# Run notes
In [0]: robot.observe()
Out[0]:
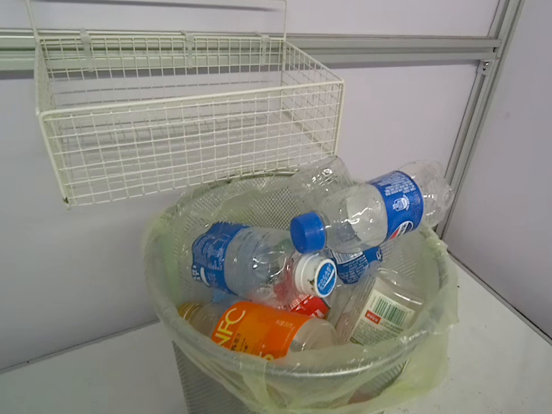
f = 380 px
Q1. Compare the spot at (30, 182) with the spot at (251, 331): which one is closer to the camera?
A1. The spot at (251, 331)

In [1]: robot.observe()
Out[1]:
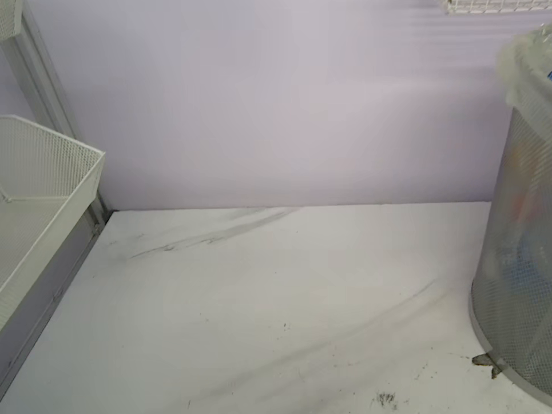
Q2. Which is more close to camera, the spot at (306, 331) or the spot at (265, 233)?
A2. The spot at (306, 331)

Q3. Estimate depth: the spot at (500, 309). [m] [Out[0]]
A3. 0.675 m

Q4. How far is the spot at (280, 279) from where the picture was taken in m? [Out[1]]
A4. 0.521 m

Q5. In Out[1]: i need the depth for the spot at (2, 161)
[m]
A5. 0.438 m

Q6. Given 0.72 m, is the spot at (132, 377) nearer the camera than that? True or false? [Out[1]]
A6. True

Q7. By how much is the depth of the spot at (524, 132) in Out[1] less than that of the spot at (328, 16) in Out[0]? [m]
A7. 0.244 m

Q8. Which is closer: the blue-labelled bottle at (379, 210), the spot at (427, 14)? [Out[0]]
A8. The blue-labelled bottle at (379, 210)

